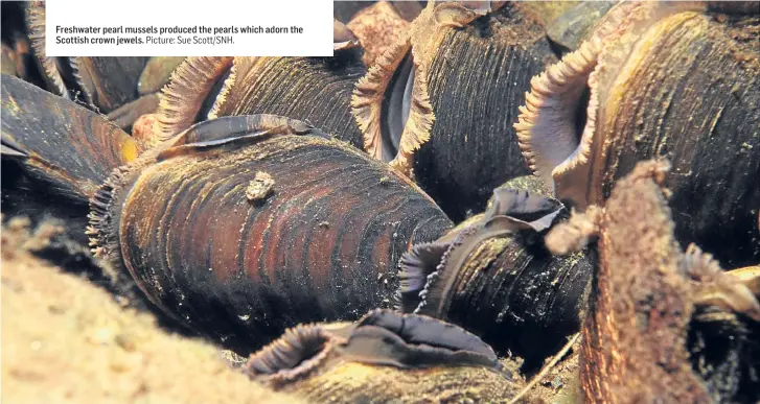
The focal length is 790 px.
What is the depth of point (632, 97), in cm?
16.6
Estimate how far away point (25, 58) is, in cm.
24.4
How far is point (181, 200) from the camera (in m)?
0.19
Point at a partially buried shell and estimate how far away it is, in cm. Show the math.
Position in the image: (262, 234)
Edges: (93, 224), (444, 231)
Size in the image = sqrt((444 - 93)^2 + (231 - 224)^2) = 351 px
True size ≈ 8.5 cm
Distance = focal length * true size / size in the image = 790 * 8.5 / 351 = 19.1 cm
